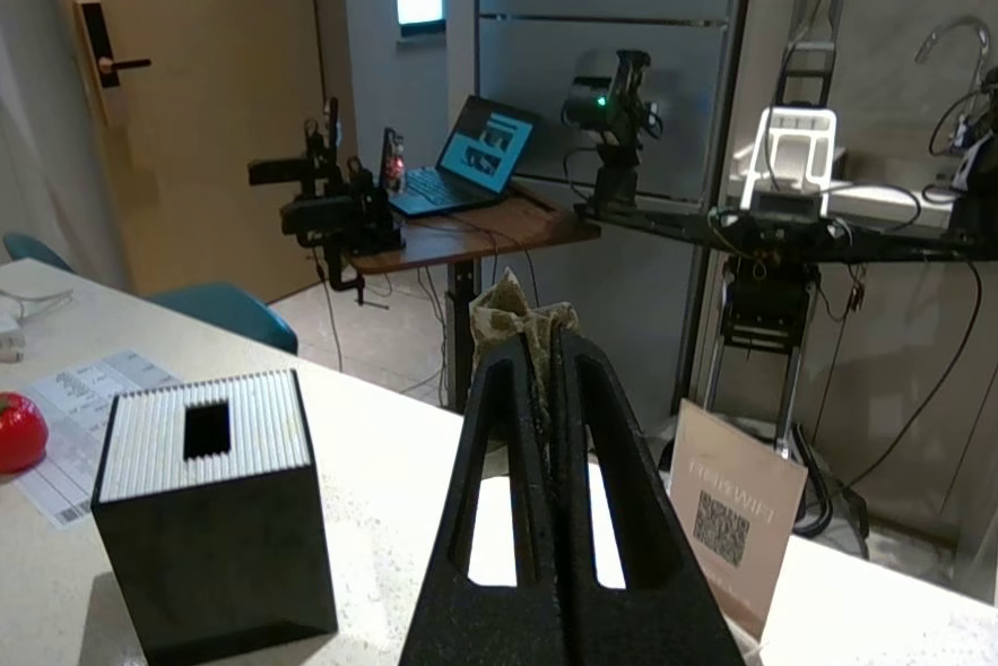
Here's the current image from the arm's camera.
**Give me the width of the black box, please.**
Around 13.4 cm across.

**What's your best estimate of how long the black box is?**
19.8 cm end to end.

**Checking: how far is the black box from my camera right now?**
Its depth is about 45.0 cm.

